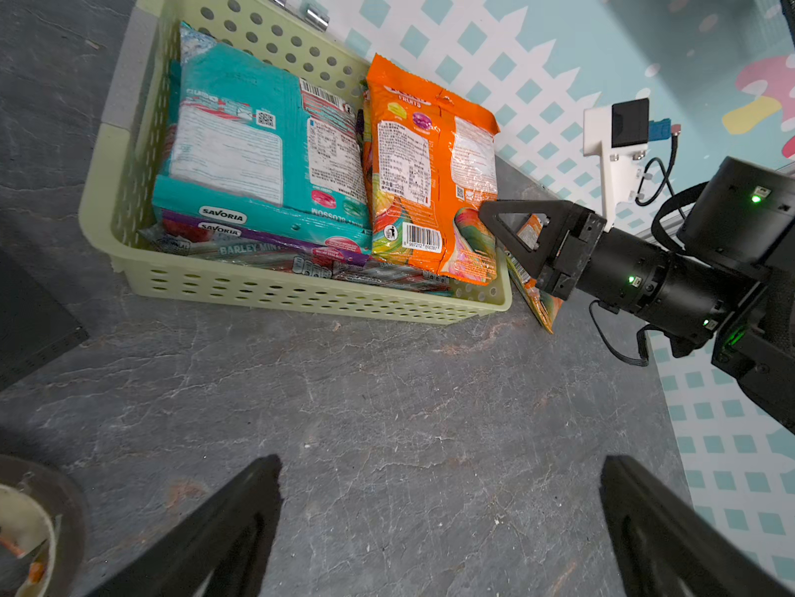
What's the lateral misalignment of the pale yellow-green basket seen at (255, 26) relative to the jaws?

left 14.2 centimeters

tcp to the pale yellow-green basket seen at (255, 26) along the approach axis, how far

25.8 centimeters

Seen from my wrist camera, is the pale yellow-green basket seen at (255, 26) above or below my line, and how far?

up 14.3 centimeters

